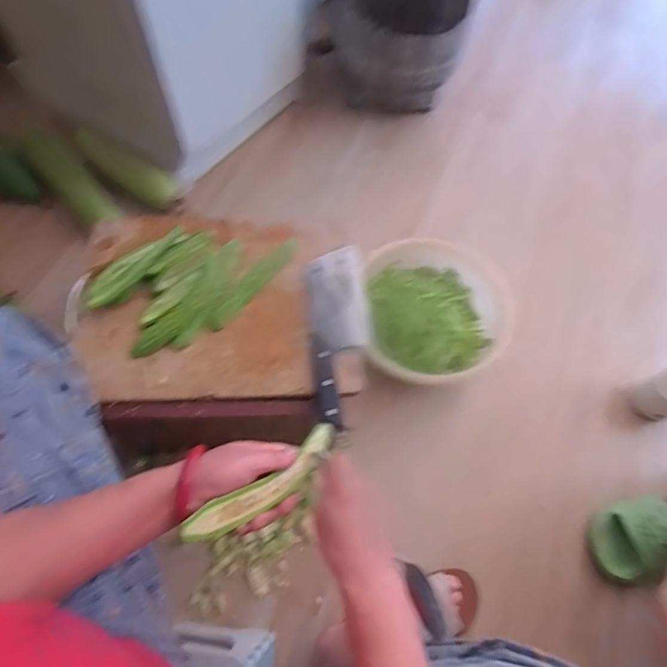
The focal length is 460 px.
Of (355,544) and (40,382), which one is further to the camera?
(40,382)

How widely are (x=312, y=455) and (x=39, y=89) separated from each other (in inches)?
48.63

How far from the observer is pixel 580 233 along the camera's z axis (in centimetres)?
109.4

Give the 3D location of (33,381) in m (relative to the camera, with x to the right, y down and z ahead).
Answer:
(-0.280, 0.044, 0.428)

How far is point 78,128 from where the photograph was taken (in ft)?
4.16

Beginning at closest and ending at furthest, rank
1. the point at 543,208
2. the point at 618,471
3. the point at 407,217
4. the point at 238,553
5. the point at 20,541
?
the point at 20,541 < the point at 238,553 < the point at 618,471 < the point at 407,217 < the point at 543,208

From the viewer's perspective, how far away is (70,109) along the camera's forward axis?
1.22m

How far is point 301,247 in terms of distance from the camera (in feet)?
2.27

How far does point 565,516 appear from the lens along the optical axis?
761 mm

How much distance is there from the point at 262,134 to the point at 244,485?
893mm

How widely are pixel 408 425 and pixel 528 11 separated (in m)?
1.25

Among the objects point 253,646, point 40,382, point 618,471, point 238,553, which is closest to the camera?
point 40,382

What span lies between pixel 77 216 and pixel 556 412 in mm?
1112

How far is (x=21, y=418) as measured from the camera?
41.3cm

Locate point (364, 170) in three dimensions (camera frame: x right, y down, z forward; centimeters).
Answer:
(7.2, -37.8, 106.2)

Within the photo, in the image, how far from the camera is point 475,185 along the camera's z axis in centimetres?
110.9

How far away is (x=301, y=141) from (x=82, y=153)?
0.71 meters

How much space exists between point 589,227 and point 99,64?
126.1cm

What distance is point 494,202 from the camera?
1.11 metres

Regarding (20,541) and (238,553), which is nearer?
(20,541)

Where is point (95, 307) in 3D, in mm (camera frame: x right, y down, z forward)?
(-322, -35, 620)

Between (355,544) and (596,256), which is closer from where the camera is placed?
(355,544)

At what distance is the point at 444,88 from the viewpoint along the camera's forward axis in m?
1.14
